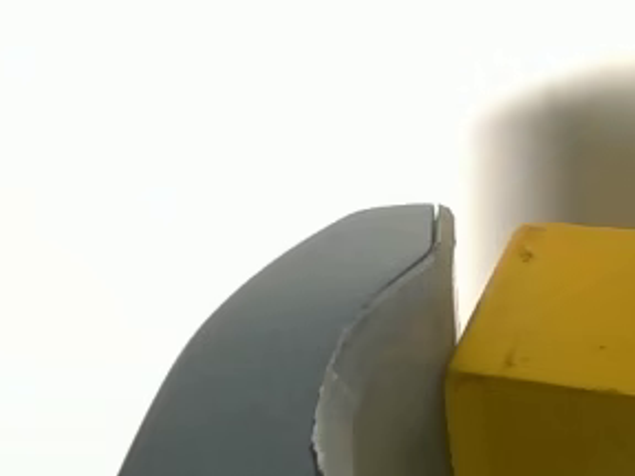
So how far is point x=25, y=276 from point x=506, y=170?
[1] 0.228 m
[2] 0.151 m
2
Figure out whether point x=506, y=170 or point x=241, y=175 is nearer the camera.
[1] point x=241, y=175
[2] point x=506, y=170
2
Less than 0.5 m between the lens and point x=25, y=276?
[1] Yes
[2] No
1
Is it point x=252, y=120 or point x=230, y=402 that's farther from the camera?
[1] point x=252, y=120
[2] point x=230, y=402
1
Give me the range from the camera to point x=270, y=291.
[1] 0.184 m
[2] 0.100 m
[3] 0.054 m
2
Determine whether point x=179, y=250 is located at a distance greater than 0.1 m from the camera.
[1] No
[2] Yes
2
How much is the distance from point x=270, y=291 to point x=252, y=120?
[1] 0.145 m
[2] 0.100 m
[3] 0.306 m
[4] 0.211 m
2
How far are point x=230, y=402 and point x=179, y=250 from each other?
[1] 0.077 m
[2] 0.143 m
2
